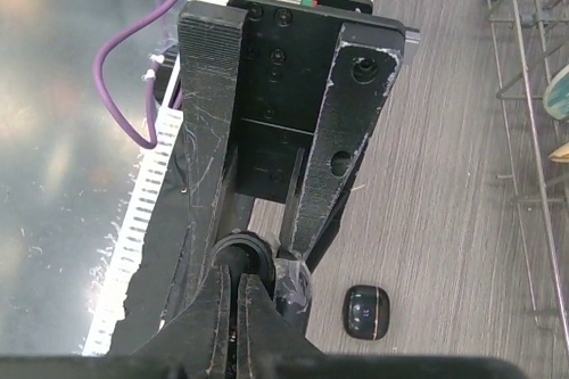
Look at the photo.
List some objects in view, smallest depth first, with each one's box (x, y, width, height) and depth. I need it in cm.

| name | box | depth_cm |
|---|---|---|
| black computer mouse | [343, 285, 47, 55] | 42.8 |
| white measuring tape | [82, 108, 100, 248] | 46.3 |

